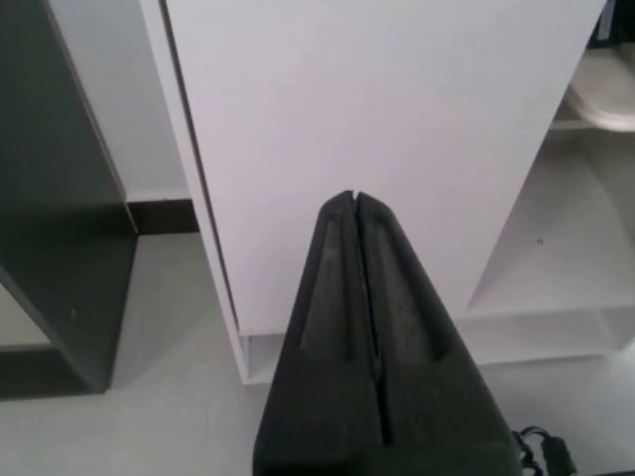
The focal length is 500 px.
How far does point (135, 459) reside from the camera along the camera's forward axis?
0.53 meters

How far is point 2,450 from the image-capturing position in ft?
1.75

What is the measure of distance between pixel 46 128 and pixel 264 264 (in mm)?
252

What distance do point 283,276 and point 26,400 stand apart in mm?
367

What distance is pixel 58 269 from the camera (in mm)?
474

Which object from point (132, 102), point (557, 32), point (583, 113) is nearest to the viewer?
point (557, 32)

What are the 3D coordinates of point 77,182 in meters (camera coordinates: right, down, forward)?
(-0.256, -0.059, 0.528)

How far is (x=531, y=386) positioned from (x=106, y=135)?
59.2cm

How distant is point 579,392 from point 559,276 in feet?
0.54

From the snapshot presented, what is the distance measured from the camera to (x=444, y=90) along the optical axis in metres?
0.29

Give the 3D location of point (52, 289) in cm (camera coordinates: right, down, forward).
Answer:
(-24.4, 4.7, 45.8)

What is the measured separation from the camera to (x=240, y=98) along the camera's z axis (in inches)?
11.09

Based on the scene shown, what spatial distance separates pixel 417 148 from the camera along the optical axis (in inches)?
12.75

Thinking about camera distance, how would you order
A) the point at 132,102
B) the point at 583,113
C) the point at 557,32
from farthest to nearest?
the point at 132,102, the point at 583,113, the point at 557,32

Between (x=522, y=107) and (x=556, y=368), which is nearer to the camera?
(x=522, y=107)

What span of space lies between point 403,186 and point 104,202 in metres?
0.40

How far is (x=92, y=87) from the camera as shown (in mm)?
548

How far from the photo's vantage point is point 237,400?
0.57m

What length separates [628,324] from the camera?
568mm

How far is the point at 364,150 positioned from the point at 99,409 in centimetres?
44.4

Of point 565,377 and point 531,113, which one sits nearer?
point 531,113

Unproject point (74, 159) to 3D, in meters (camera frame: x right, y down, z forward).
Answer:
(-0.257, -0.083, 0.523)
